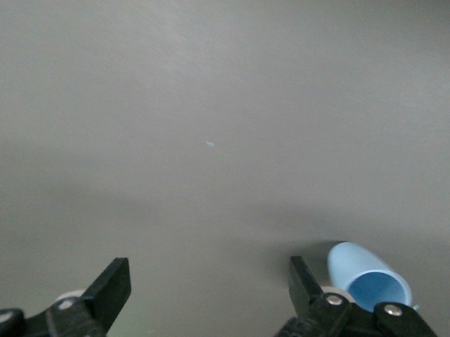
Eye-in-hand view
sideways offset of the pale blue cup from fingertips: Right by 17 centimetres
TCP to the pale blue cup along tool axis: 17 centimetres
